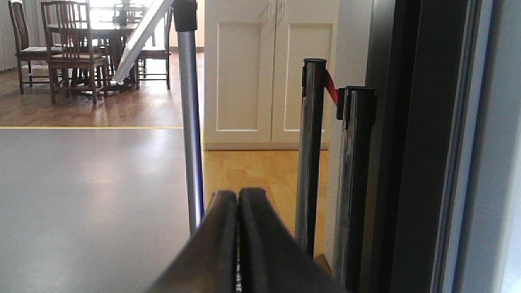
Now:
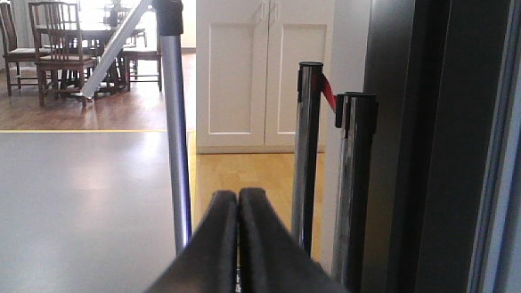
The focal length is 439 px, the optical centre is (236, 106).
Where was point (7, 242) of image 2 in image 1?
[22, 233]
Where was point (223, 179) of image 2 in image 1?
[230, 175]
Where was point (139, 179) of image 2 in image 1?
[148, 174]
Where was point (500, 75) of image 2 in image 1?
[463, 63]
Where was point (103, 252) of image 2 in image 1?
[115, 243]
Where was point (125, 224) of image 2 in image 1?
[135, 217]
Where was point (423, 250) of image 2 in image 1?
[402, 214]
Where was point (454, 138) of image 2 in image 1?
[427, 117]
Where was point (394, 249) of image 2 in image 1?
[379, 216]
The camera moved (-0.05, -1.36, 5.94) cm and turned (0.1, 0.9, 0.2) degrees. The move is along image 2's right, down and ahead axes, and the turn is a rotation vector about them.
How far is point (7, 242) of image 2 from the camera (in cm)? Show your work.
In image 1: (22, 233)
Lens distortion: small
Without the rotation = (22, 233) rotated by (-0.1, -0.9, -0.2) degrees = (14, 236)
Disparity in x = 14 - 7 = 7 px, too small to triangulate
Depth ~ 203.4 cm
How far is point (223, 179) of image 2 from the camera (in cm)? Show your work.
In image 1: (230, 175)
Lens distortion: small
Without the rotation = (230, 175) rotated by (-0.1, -0.9, -0.2) degrees = (223, 176)
Disparity in y = 176 - 179 = -3 px, too small to triangulate
Depth ~ 279.6 cm
